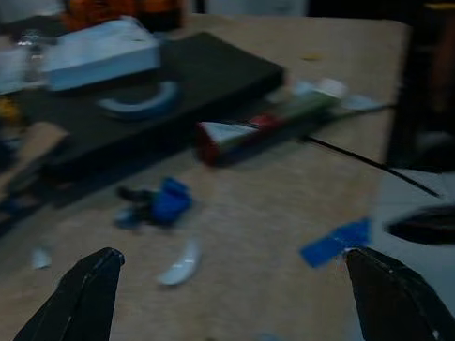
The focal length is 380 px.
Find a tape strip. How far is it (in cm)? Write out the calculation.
Location: (334, 244)
Endpoints: (332, 230), (342, 252)
Apparent size = √((342 − 332)² + (252 − 230)²) = 24 px
True size ≈ 1.7 cm
Depth = focal length × true size ÷ apparent size = 380 × 1.7 ÷ 24 = 26.9 cm
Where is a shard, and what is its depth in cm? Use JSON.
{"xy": [179, 264], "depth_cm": 25.0}
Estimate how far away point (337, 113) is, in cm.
37.2
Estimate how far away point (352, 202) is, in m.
0.28
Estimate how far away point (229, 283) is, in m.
0.24
